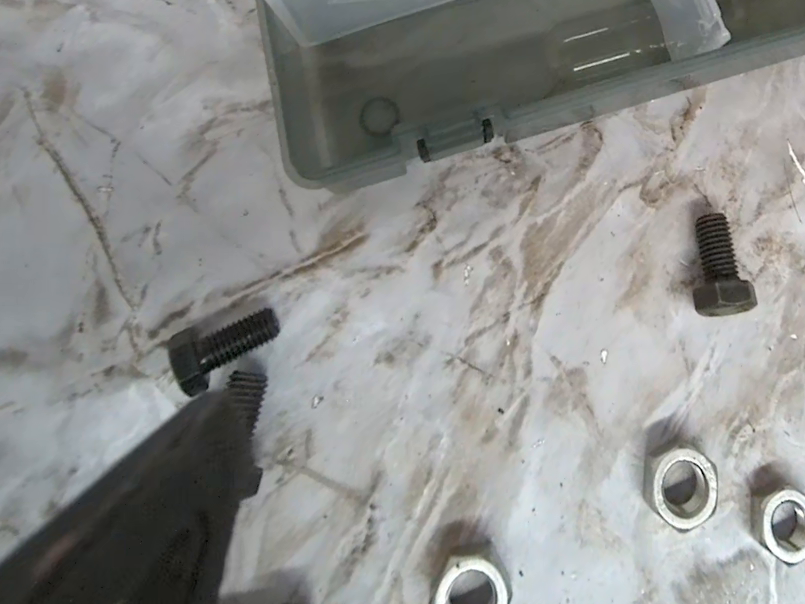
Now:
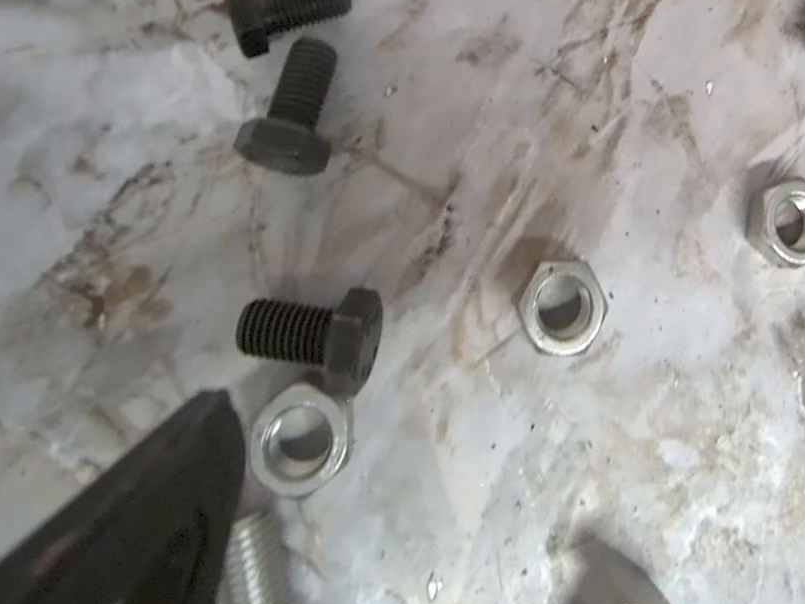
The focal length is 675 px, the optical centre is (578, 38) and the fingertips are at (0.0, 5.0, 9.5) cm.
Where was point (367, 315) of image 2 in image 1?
out of view
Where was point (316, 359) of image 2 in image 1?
out of view
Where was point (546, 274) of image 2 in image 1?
[454, 568]
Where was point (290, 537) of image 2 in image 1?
out of view
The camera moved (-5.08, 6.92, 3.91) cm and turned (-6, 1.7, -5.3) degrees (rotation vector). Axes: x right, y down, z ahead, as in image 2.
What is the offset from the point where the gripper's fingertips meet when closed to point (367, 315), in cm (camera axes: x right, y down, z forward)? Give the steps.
Match in image 1: out of view, so can't triangulate
Depth by eye ~ 17.2 cm
Right of the camera ~ -5.4 cm
Down from the camera ~ 6.6 cm
Offset = (right, down, depth) - fingertips = (-5.4, 6.6, 17.2) - (0.0, 5.0, 9.5) = (-5.4, 1.6, 7.7) cm
Would the fingertips close on that exact spot? no
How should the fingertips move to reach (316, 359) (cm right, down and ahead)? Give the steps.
Match in image 1: out of view, so can't triangulate
Depth by eye ~ 17.2 cm
Right of the camera ~ -6.7 cm
Down from the camera ~ 7.6 cm
Offset = (right, down, depth) - fingertips = (-6.7, 7.6, 17.2) - (0.0, 5.0, 9.5) = (-6.7, 2.6, 7.7) cm
Would the fingertips close on that exact spot? no
